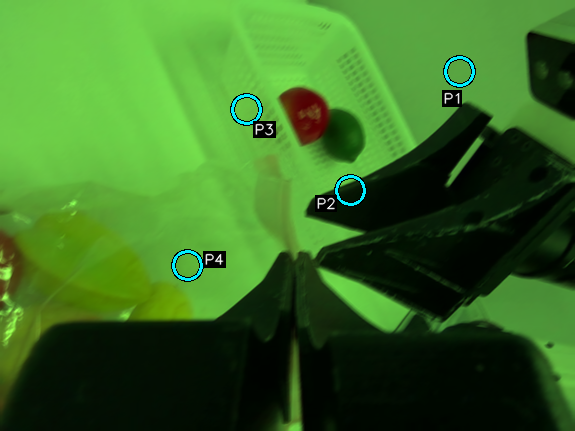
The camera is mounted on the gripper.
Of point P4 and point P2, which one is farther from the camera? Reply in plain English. Point P4 is the farther one.
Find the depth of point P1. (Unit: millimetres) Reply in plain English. Roughly 605 mm from the viewpoint.
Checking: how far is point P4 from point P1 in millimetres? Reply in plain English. Roughly 557 mm.
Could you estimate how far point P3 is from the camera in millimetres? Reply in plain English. 431 mm, roughly.
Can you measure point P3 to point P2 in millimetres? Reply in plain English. About 258 mm, straight-line.
